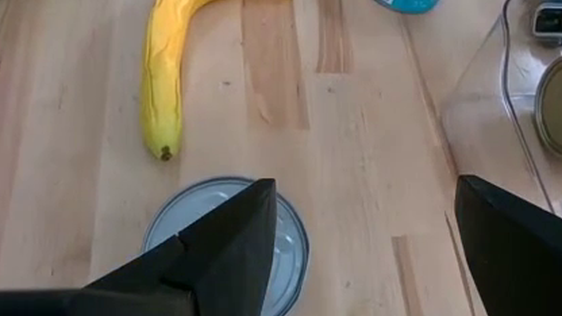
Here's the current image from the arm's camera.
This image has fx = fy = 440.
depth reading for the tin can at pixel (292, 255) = 242 millimetres.
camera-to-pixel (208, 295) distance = 66 millimetres.
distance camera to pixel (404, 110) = 328 millimetres.
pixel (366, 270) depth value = 273 millimetres.
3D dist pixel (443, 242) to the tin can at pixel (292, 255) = 112 millimetres.
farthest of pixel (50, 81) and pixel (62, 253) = Pixel (50, 81).
